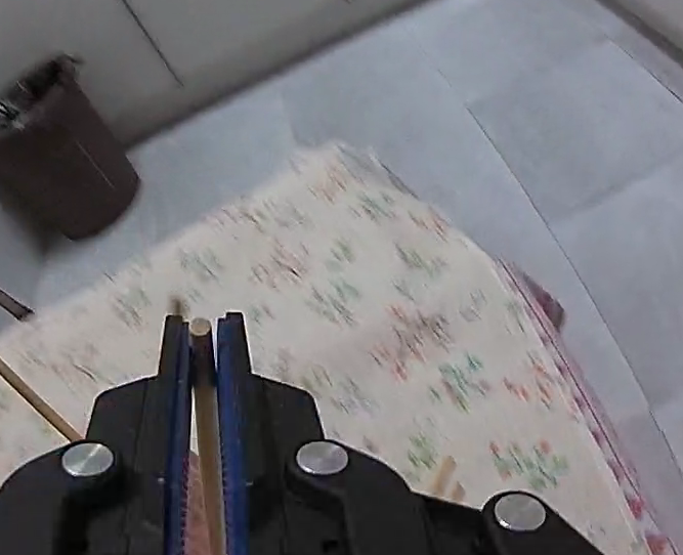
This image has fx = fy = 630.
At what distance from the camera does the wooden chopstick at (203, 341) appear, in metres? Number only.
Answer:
0.121
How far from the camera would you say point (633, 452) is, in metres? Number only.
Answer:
0.608
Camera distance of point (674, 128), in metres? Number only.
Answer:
0.828
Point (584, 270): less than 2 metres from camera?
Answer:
Yes
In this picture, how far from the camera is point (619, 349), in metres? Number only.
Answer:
0.684
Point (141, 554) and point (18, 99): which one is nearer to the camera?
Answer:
point (141, 554)
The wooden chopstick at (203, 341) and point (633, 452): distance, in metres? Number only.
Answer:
0.623
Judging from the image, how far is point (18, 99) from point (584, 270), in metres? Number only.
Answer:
1.090
